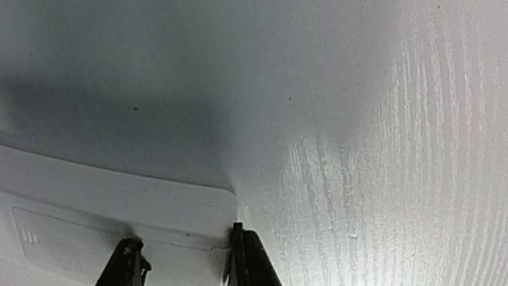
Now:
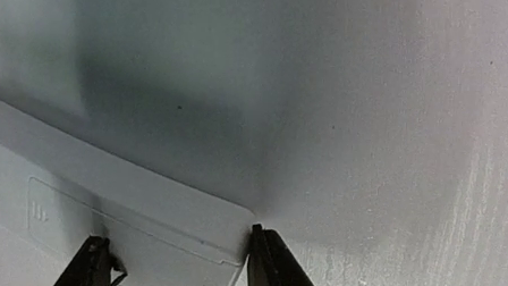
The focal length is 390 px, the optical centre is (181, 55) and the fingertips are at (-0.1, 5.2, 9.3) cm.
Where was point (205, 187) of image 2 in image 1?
[185, 178]
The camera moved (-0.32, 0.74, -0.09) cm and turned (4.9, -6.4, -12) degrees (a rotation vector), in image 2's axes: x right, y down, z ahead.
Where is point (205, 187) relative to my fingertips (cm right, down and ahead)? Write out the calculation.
In image 1: (185, 178)
Lens distortion: small
Without the rotation = (185, 178) rotated by (-4.9, 6.4, 12) degrees = (199, 219)
Parallax in y = 219 - 187 = 32 px
Pixels from centre = 219 - 55 = 164 px
Depth = (focal length * move down - pixels from centre * move ahead) / parallax = (390 * 0.74 - 164 * (-0.09)) / 32 = (288.6 - (-14.76)) / 32 = 303.36 / 32 = 9.5 cm
Right of the camera ≈ 0.6 cm
Down from the camera ≈ 3.4 cm
From the fingertips = (right, down, depth) - fingertips = (0.6, 3.4, 9.5) - (-0.1, 5.2, 9.3) = (0.7, -1.8, 0.2) cm
Between the fingers? maybe
